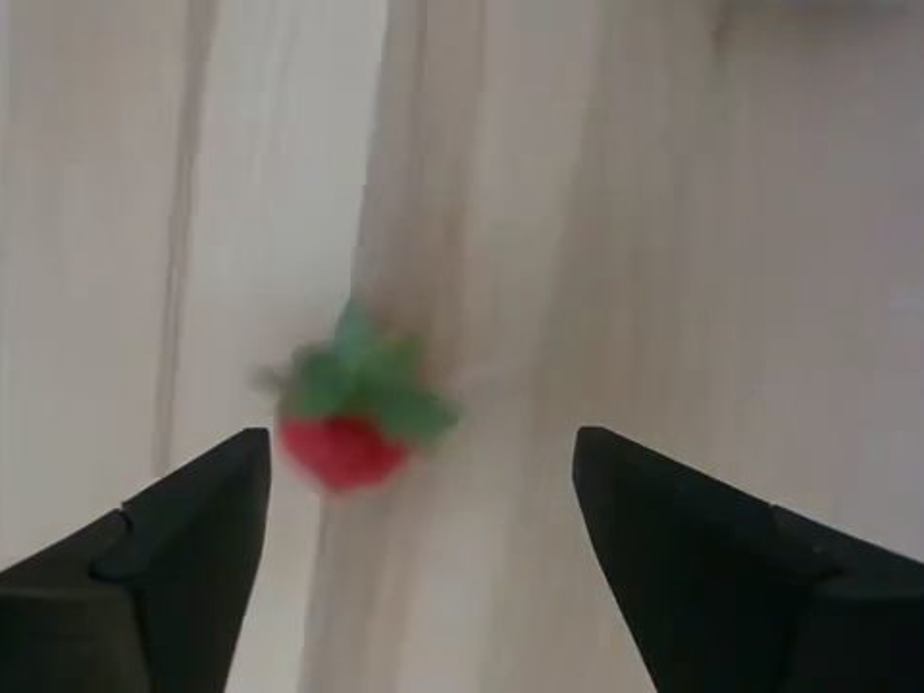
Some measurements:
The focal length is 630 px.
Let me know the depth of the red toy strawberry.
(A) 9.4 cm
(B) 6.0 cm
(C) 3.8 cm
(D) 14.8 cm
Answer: (D)
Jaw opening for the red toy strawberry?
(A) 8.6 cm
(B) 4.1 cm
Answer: (B)
